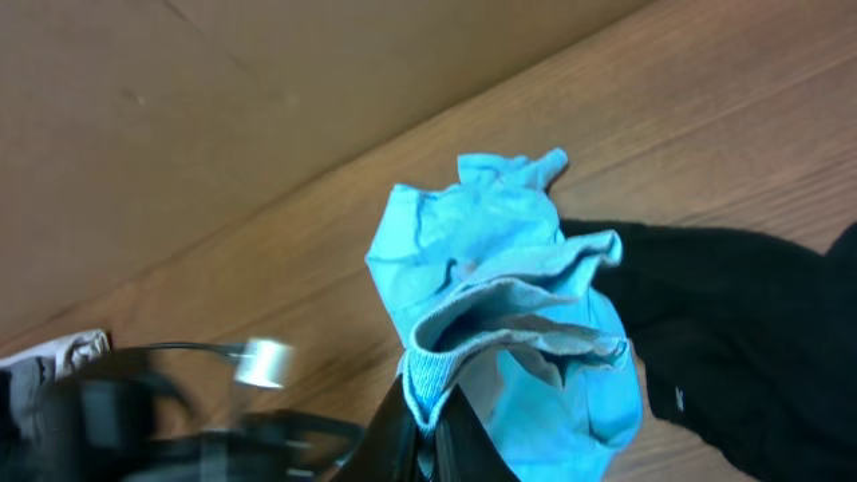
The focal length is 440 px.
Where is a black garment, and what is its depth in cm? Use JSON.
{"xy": [737, 301], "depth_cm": 37.1}
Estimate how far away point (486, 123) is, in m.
0.55
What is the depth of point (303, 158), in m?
0.59
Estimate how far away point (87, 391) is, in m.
0.28
